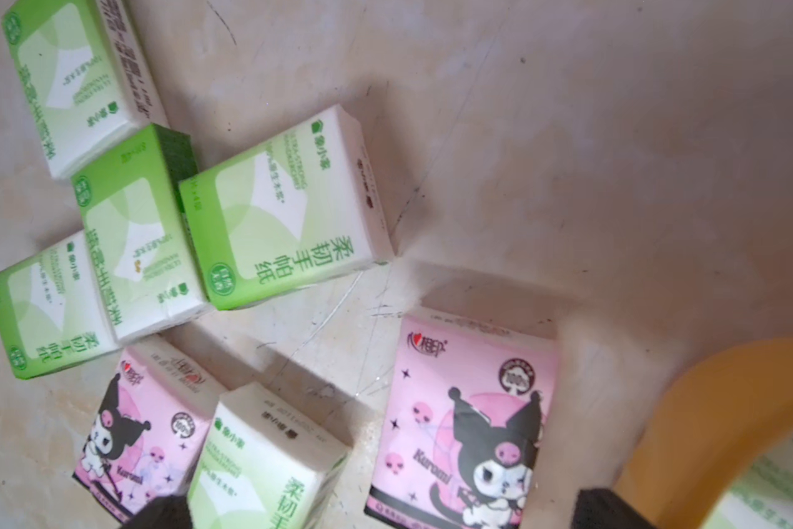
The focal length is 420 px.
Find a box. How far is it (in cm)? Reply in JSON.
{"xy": [283, 211], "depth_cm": 15.3}
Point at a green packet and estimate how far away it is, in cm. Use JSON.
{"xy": [55, 331], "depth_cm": 19.8}
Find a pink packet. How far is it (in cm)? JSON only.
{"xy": [475, 375], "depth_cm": 13.7}
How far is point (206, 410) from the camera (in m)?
0.183
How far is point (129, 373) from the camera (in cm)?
18.7
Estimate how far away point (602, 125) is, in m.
0.144
